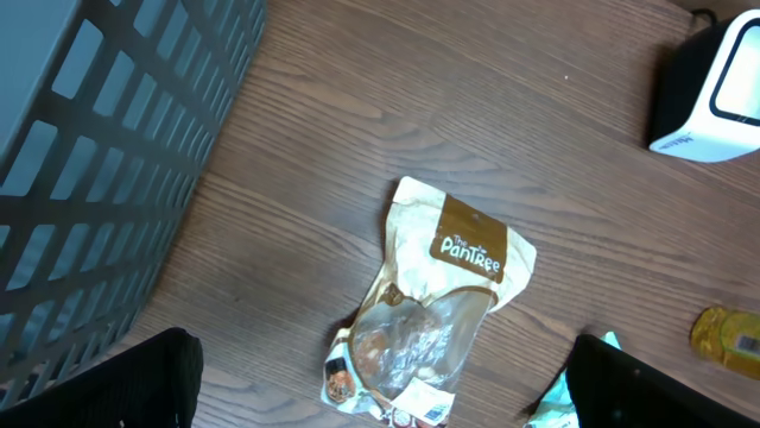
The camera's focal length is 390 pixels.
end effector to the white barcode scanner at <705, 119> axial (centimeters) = 28.7
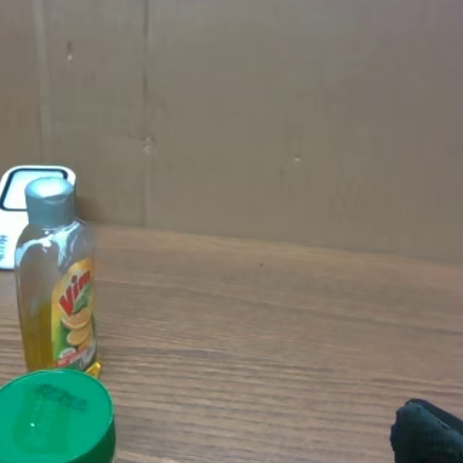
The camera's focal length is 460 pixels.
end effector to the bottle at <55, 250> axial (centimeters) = 20.0
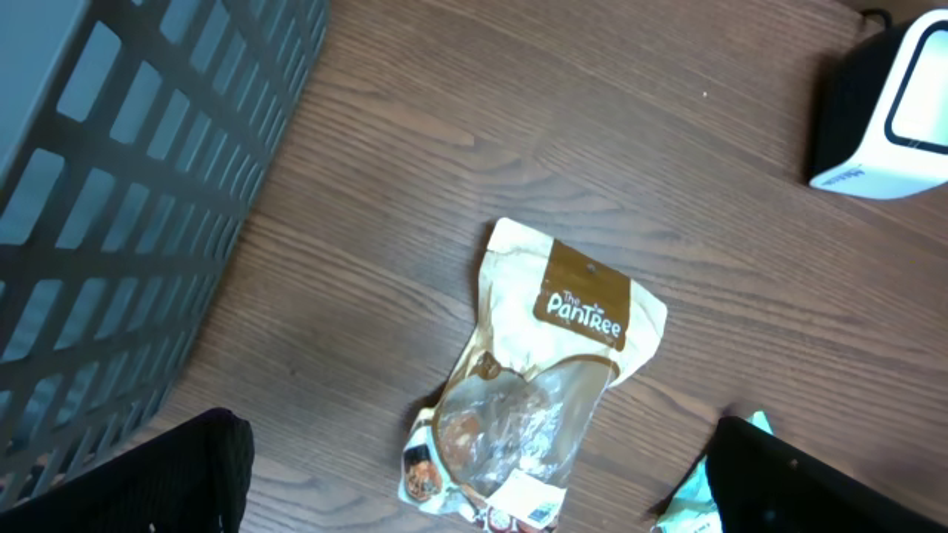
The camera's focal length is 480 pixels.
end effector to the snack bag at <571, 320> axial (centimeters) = 21.1
